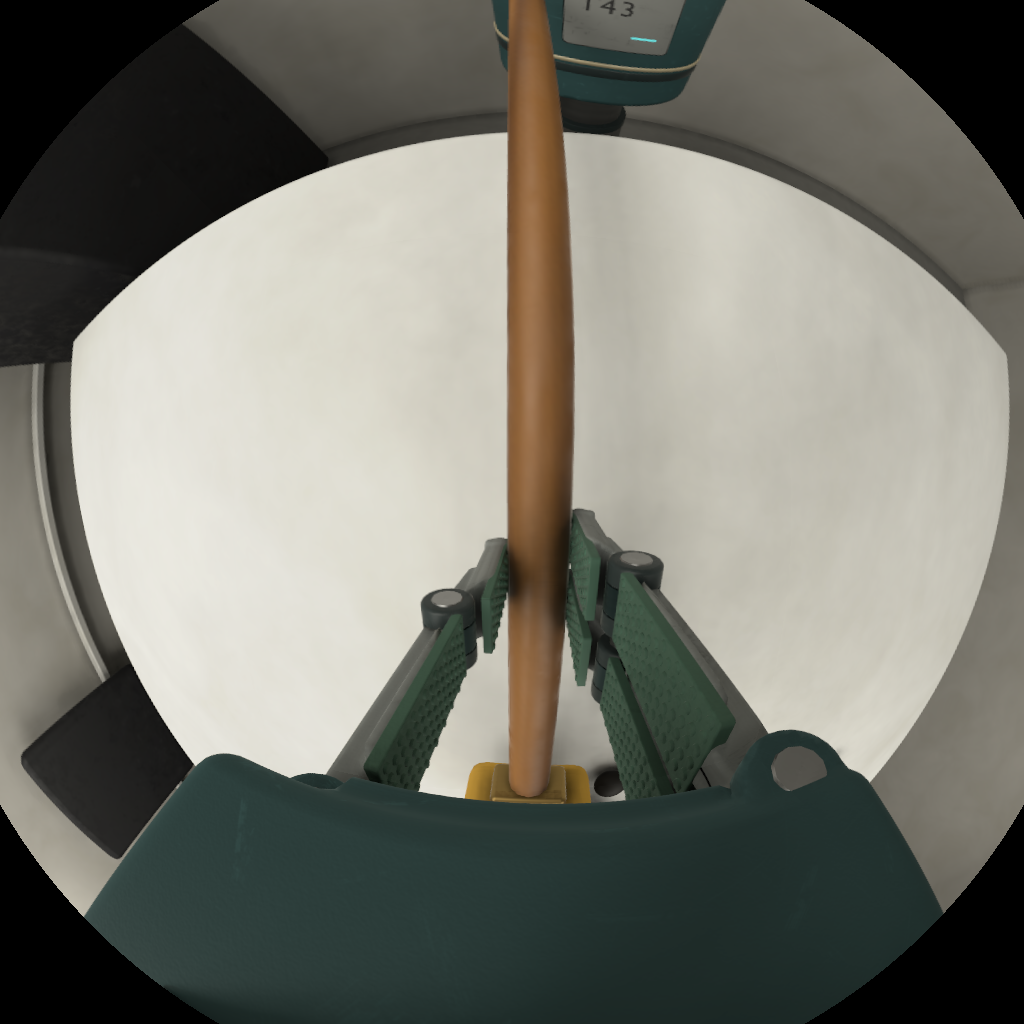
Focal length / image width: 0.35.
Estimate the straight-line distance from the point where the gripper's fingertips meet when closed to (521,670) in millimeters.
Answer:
55

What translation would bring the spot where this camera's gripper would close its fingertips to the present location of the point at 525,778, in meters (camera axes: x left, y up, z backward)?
(0.003, -0.159, -0.034)

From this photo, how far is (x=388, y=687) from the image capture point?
8.6cm

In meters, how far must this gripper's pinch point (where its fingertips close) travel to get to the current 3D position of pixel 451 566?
0.122

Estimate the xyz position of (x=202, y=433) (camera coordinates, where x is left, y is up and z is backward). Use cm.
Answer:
(32.1, 8.1, -26.4)

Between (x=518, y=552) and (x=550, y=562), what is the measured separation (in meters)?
0.016

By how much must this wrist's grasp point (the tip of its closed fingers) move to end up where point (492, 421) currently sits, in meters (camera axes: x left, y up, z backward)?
(0.027, 0.097, -0.074)

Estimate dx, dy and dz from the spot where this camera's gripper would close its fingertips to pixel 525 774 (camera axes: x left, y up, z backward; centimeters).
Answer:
(0.3, -15.4, -3.3)

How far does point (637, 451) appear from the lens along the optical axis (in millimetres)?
244

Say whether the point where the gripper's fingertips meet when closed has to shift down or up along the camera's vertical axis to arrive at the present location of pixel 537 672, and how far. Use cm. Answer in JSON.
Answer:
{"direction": "down", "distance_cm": 5.4}

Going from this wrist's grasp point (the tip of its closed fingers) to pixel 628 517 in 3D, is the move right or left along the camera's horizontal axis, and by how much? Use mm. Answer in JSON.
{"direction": "right", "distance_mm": 75}

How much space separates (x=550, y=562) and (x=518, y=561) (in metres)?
0.015

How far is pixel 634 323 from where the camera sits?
22.0cm

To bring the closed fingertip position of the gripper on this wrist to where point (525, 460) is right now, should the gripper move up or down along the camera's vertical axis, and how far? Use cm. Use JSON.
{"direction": "up", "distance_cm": 5.6}

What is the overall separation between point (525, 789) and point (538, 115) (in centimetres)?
43.6

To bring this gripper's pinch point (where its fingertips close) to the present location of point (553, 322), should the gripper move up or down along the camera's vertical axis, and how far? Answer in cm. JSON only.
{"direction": "up", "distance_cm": 11.5}

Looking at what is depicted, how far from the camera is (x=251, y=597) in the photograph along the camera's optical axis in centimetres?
30.7

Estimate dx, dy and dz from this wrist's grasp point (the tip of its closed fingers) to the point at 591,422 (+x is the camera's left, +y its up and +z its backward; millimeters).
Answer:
(-43, 96, -70)

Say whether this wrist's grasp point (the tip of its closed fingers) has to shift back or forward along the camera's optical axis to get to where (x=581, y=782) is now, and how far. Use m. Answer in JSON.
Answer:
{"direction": "forward", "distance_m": 0.070}

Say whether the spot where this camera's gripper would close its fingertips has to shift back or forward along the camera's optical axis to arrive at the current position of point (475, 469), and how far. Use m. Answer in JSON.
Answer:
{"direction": "forward", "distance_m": 0.084}
